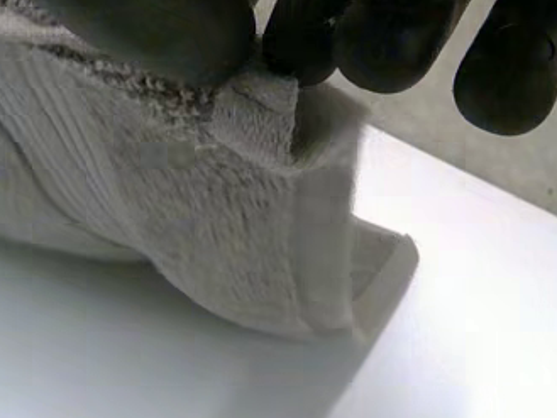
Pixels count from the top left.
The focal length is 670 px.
farther target (the spot at pixel (513, 149), the spot at pixel (547, 300)) ... the spot at pixel (513, 149)
nearer to lens (the spot at pixel (300, 352) / the spot at pixel (496, 241)) ... the spot at pixel (300, 352)
dist the spot at pixel (112, 381) to the spot at pixel (496, 241) ... 0.34 meters
larger camera distance the spot at pixel (464, 259) or the spot at pixel (112, 381) ... the spot at pixel (464, 259)
the spot at pixel (107, 332) z distance from camera ... 0.31 meters
